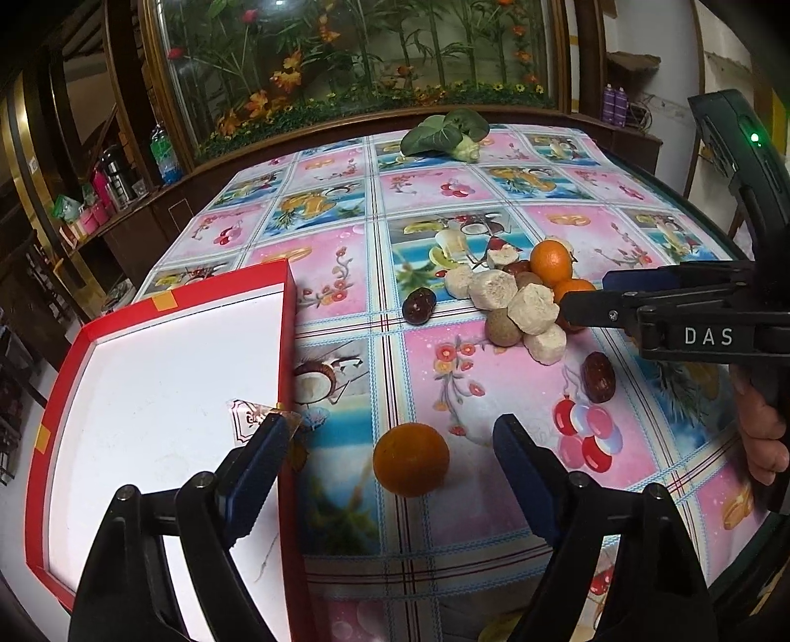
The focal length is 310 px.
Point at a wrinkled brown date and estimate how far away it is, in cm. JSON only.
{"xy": [599, 382], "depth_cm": 13.0}
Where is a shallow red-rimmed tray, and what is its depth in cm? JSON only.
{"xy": [146, 382], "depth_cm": 17.6}
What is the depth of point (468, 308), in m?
0.197
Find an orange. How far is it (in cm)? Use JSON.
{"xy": [410, 456], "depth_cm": 11.2}
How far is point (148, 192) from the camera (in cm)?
101.5
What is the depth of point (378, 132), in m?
1.052
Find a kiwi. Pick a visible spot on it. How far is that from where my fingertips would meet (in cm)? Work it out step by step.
Where the fingertips would meet: pixel (391, 414), depth ≈ 13.1 cm
Kiwi: pixel (503, 333), depth ≈ 16.1 cm
Ahead = object depth - fingertip depth = 16.1 - 13.1 = 3.0 cm
Right of the fingertips ≈ 6.2 cm
Down from the fingertips ≈ -3.6 cm
Total distance = sqrt(ahead^2 + right^2 + down^2) = sqrt(3.0^2 + 6.2^2 + (-3.6)^2) = 7.8 cm
